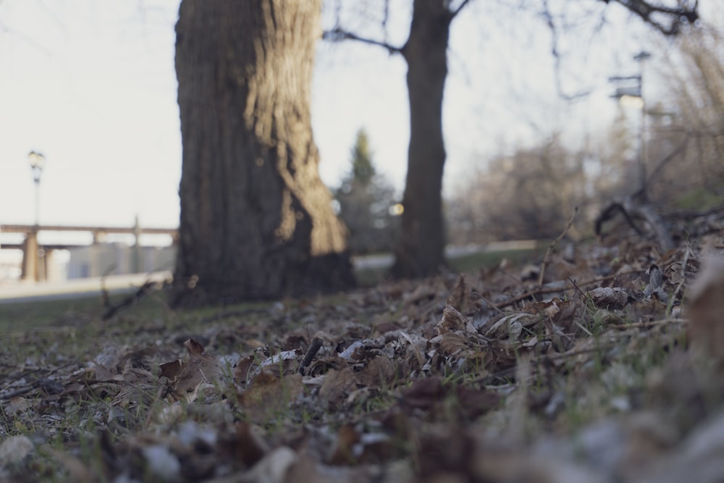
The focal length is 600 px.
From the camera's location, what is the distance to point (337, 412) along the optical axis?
1.83 metres

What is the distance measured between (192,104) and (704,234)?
5.43m

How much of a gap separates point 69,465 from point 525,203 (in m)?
24.6

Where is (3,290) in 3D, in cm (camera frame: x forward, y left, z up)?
(1423, 852, -117)

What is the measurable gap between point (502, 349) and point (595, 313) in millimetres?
432

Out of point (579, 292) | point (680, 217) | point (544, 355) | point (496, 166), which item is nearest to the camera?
point (544, 355)

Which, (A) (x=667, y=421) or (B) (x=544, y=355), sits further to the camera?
(B) (x=544, y=355)

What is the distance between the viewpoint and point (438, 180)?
9719mm

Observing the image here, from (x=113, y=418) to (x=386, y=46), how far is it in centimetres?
943

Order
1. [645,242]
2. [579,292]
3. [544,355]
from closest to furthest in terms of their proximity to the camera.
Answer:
[544,355] → [579,292] → [645,242]

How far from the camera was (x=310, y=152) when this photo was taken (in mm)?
7551

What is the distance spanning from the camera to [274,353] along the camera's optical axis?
2768 millimetres

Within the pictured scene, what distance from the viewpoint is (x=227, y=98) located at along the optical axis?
22.7ft

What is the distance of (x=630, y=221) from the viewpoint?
4777 mm

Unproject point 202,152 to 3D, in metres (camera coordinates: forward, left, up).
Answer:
(7.03, 1.87, 1.04)

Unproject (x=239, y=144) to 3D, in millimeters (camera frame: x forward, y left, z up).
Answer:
(6980, 1430, 1131)

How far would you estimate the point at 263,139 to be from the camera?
704cm

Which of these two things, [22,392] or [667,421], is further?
[22,392]

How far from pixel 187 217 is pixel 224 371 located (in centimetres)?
509

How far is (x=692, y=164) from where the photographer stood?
45.9 feet

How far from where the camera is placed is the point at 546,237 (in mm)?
7824

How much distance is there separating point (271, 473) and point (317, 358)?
1.21 m

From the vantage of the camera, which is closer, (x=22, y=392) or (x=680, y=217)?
(x=22, y=392)
